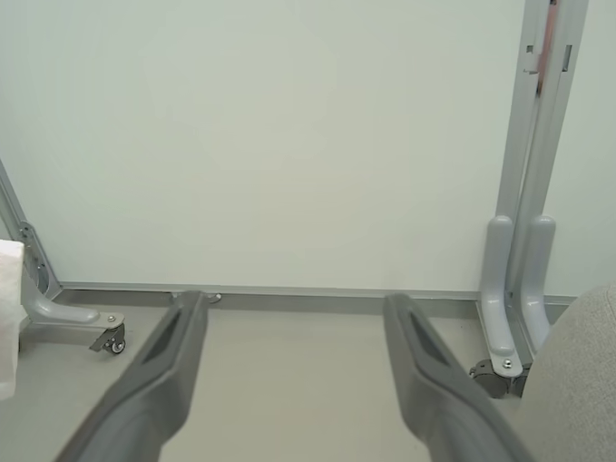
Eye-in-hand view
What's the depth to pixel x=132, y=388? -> about 3.0 inches
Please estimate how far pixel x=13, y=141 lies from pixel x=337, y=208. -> about 25.5 inches
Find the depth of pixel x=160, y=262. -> about 36.9 inches
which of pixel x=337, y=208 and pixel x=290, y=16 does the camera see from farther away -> pixel x=337, y=208
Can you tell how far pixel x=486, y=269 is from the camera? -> about 32.0 inches
